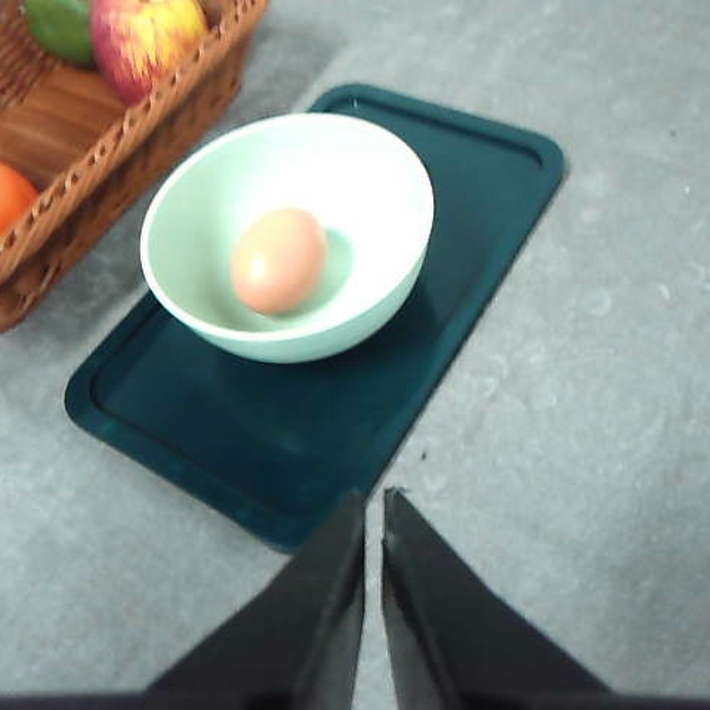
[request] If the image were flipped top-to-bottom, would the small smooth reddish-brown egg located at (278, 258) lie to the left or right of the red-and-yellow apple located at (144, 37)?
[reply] Right
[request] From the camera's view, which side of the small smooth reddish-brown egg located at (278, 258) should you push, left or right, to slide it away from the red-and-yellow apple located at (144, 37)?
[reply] Left
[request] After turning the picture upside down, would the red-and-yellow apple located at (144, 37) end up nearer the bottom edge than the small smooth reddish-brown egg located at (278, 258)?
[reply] Yes
